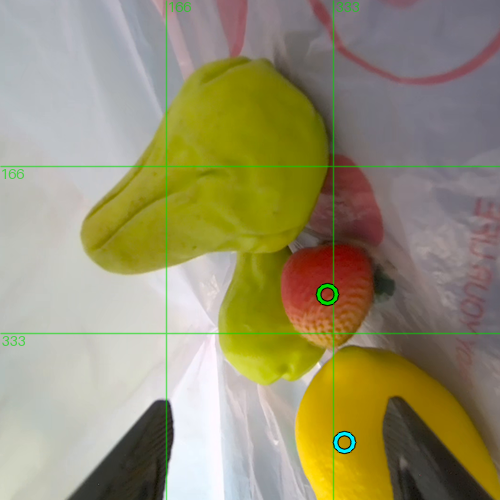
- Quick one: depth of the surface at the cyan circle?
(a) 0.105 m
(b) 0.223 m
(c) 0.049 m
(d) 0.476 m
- a
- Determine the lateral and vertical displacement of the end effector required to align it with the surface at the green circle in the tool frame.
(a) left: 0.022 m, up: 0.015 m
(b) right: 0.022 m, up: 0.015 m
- b
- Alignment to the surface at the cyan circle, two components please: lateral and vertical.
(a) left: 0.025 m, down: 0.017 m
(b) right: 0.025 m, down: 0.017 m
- b
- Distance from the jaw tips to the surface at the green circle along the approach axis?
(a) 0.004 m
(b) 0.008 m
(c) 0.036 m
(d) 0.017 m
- c
